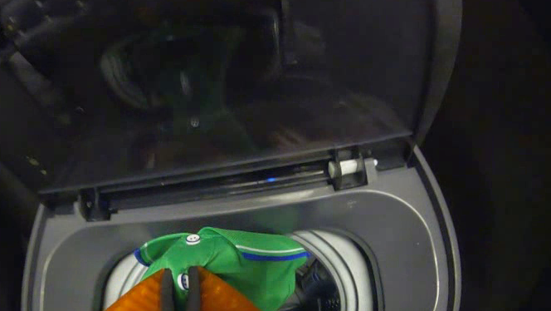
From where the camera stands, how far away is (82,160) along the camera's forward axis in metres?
0.220

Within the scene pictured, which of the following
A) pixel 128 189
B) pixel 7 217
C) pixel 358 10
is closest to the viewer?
pixel 358 10

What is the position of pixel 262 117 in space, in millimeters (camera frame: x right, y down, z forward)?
(-10, -38, 234)

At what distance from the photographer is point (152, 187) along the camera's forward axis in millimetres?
263

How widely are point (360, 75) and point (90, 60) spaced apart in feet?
0.720

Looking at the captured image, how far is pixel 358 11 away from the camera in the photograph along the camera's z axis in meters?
0.171

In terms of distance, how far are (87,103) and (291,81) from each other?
6.62 inches

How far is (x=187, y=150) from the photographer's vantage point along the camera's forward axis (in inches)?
9.65

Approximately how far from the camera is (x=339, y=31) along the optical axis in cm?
18.3

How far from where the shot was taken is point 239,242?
0.147 meters

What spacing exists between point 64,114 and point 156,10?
133 millimetres

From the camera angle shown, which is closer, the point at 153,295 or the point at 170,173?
the point at 153,295

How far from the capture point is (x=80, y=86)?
0.157 m

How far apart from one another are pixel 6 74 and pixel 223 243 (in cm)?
22.2

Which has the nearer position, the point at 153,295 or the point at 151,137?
the point at 153,295

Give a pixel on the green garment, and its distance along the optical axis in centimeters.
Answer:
(236, 259), 13.8 centimeters

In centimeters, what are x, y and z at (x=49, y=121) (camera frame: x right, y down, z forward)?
(-19.4, -3.7, 17.1)

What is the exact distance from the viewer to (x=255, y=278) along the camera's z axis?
13.4cm
